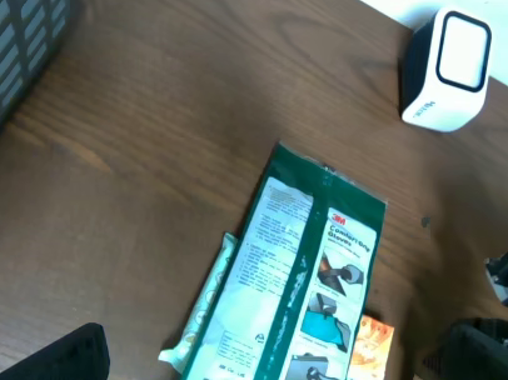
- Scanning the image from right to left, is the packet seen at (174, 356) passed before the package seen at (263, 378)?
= no
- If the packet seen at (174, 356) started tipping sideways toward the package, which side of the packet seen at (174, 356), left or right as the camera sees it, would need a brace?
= right
